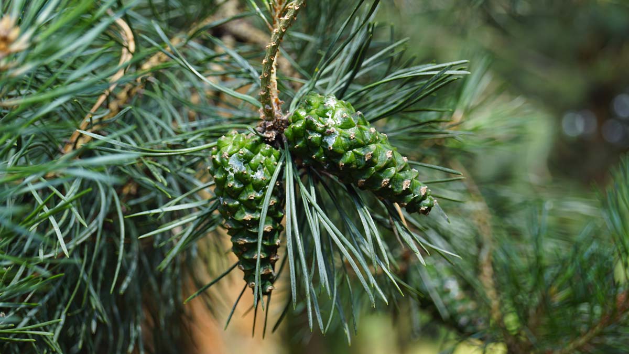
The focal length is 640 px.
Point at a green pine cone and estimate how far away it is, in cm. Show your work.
Position in the image: (246, 202)
Opposite edges: (238, 133), (264, 294)
Span in the image = sqrt((264 - 238)^2 + (294 - 133)^2) = 163 px
Physical span: about 4.7 cm
Depth = focal length * physical span / span in the image = 640 * 4.7 / 163 = 18.5 cm
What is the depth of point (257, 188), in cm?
18.2
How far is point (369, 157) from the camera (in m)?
0.178
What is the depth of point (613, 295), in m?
0.242
